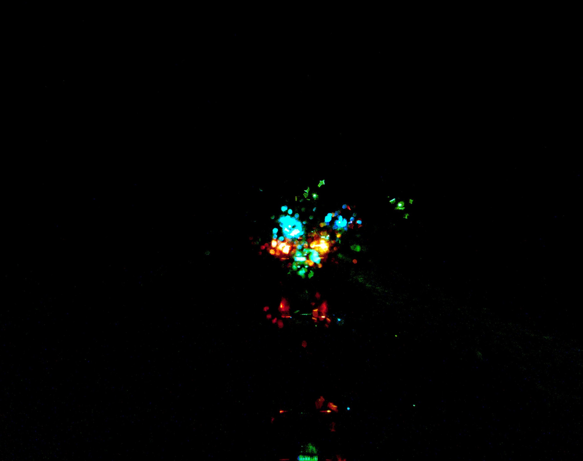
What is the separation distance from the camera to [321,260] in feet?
24.1

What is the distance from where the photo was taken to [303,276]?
23.8 feet

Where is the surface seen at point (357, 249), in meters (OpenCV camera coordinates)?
(3.80, 1.25, 13.47)

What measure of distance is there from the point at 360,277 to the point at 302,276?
1872 mm

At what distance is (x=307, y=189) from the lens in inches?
1952

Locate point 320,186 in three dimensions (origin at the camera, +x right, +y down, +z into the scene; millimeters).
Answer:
(5801, -9693, 50228)

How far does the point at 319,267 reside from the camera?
24.0 feet

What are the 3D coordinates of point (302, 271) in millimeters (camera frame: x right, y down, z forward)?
(223, 1390, 7272)

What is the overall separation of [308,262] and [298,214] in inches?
1644

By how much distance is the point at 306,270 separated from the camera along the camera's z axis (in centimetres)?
729

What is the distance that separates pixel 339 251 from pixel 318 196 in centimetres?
3443

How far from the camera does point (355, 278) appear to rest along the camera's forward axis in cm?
657

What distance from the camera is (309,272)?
7.89m

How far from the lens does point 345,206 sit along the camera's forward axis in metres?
25.2

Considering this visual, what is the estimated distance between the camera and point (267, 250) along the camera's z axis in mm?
19460

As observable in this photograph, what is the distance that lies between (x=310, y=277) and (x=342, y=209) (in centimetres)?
1917
